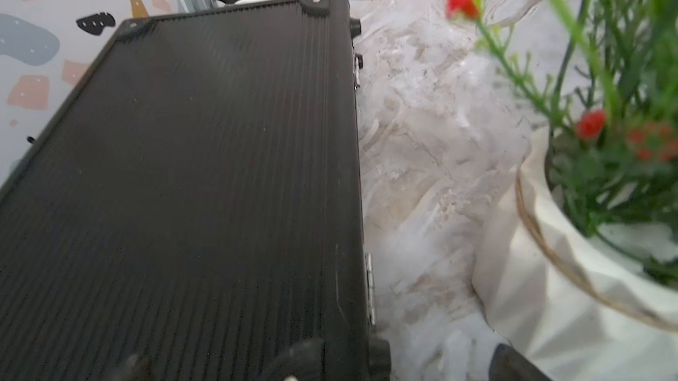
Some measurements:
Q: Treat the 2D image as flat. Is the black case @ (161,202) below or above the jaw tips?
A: above
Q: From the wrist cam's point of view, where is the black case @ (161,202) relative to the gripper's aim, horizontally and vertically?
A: left 0.078 m / up 0.004 m
